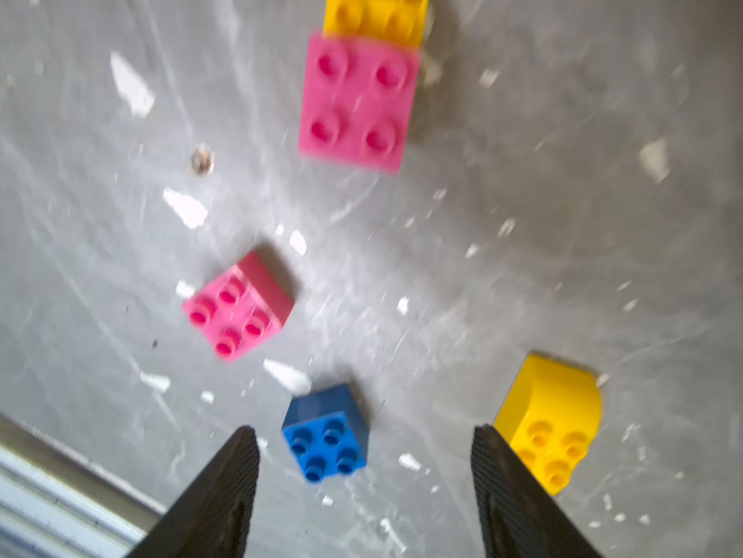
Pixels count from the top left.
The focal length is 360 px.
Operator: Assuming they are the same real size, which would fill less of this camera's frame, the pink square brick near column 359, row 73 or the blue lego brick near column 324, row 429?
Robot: the blue lego brick
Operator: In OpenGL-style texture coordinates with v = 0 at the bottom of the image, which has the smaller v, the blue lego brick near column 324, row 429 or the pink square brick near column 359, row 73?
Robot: the blue lego brick
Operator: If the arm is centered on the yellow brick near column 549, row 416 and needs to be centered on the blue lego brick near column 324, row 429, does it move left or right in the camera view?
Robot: left
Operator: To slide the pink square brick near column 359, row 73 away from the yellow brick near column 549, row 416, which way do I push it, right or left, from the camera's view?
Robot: left
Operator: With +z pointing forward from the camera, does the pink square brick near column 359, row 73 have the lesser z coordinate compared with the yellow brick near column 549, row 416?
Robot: yes
